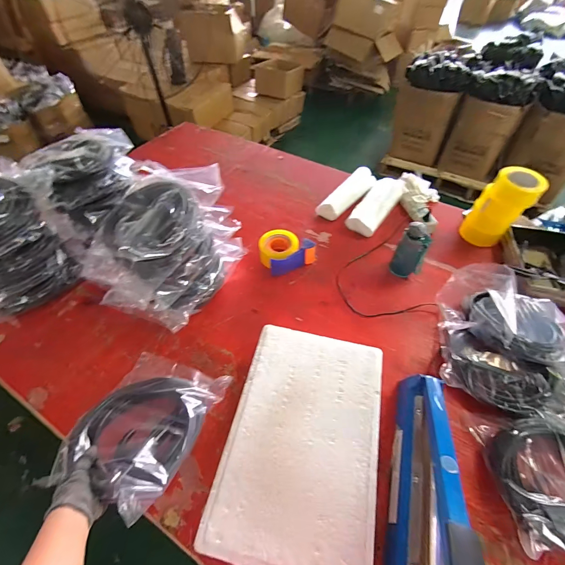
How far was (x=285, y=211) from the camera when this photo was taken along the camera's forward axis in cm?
104.8

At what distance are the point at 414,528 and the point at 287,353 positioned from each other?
14.41 inches

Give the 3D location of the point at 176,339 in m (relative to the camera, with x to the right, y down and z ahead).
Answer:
(-0.267, 0.144, 0.757)

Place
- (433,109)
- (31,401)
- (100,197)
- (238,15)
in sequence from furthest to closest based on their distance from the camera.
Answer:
(238,15)
(433,109)
(100,197)
(31,401)

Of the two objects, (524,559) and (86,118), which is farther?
(86,118)

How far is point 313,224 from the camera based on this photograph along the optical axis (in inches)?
40.33

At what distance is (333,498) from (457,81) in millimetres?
2243

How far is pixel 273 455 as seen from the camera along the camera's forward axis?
1.832 ft

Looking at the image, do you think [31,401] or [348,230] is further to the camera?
[348,230]

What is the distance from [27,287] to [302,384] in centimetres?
70.1

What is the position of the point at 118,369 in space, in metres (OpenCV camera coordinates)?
(-0.392, 0.208, 0.719)

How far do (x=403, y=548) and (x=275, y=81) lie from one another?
2.630 meters

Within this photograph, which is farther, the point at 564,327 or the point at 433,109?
the point at 433,109

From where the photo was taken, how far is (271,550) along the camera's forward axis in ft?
1.567

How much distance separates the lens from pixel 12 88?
1.737 meters

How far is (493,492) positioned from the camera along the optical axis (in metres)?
0.565

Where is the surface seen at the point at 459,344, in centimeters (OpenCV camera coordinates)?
(41.8, 14.7, 71.2)

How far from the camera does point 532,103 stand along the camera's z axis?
5.563ft

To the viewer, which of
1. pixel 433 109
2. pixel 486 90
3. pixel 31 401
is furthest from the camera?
pixel 433 109

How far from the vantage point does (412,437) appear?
573 millimetres

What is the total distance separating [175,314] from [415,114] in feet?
6.698

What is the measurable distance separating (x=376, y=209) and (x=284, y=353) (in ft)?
1.975

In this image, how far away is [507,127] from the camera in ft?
5.673
